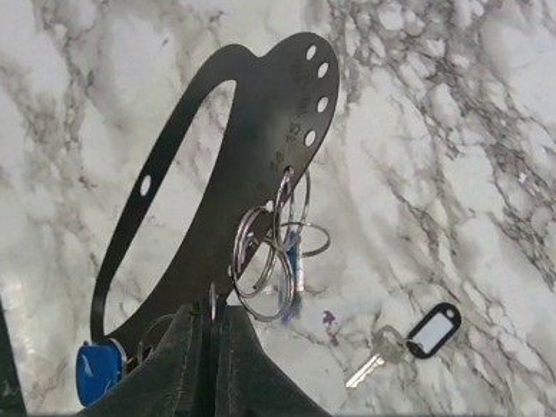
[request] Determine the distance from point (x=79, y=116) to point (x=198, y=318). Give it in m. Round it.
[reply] ~0.34 m.
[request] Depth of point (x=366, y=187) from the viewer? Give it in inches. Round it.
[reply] ~17 in.
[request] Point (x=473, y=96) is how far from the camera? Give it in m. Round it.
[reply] ~0.48 m.
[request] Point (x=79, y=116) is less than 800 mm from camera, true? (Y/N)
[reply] Y.
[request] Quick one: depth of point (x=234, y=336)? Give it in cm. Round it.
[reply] ~11 cm.
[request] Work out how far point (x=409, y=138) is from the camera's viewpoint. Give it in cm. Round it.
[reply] ~45 cm.
